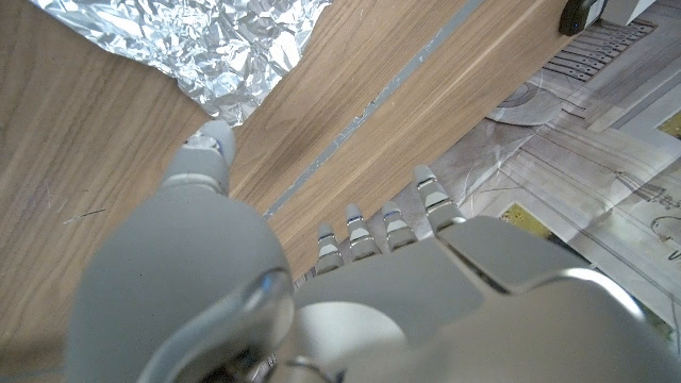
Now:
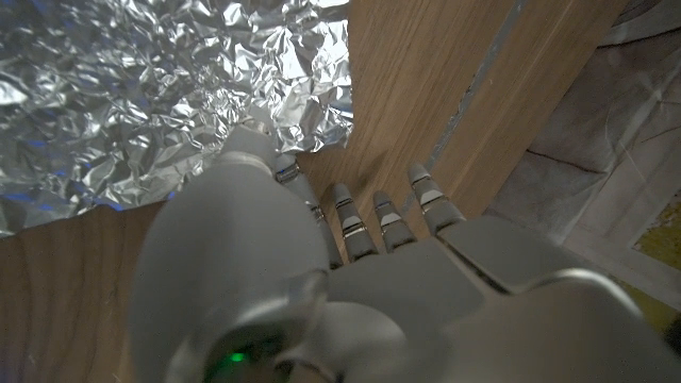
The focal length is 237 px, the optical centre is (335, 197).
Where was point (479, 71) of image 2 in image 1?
[384, 91]
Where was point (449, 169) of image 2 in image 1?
[351, 159]
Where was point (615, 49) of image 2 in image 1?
[493, 123]
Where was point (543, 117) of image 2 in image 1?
[437, 152]
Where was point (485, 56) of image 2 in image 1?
[390, 82]
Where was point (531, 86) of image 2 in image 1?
[428, 123]
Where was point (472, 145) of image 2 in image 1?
[374, 148]
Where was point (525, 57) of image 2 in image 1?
[424, 98]
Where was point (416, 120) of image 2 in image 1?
[324, 106]
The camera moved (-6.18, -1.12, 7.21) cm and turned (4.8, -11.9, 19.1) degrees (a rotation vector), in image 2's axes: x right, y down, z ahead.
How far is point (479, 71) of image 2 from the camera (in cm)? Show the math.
Match in image 1: (384, 91)
Lens distortion: small, but non-square pixels can throw off triangulation
Estimated depth ≈ 25.3 cm
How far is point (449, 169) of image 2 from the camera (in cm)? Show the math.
Match in image 1: (351, 159)
Lens distortion: small
Corrected for the turn = (351, 159) rotated by (-4.8, 11.9, -19.1) degrees = (390, 167)
Shift in x = 390 - 449 = -59 px
Pixels from centre = 390 - 335 = 55 px
Depth = (focal length * move right - pixels from centre * move ahead) / shift = (237 * (-6.18) - 55 * 7.21) / (-59) = (-1464.66 - 396.55) / (-59) = -1861.21 / (-59) = 31.5 cm
